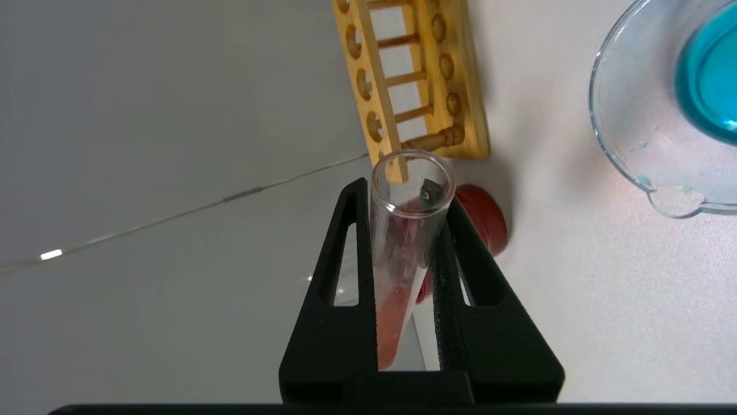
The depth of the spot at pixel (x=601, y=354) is 26.2 cm.
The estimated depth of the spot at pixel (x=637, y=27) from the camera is 17.5 cm.
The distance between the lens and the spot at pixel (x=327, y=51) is 44.6 cm.
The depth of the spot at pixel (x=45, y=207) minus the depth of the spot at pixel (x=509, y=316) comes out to 28.0 cm.
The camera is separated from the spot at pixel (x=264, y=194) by 44.3 cm.
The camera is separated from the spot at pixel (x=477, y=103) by 28.2 cm.
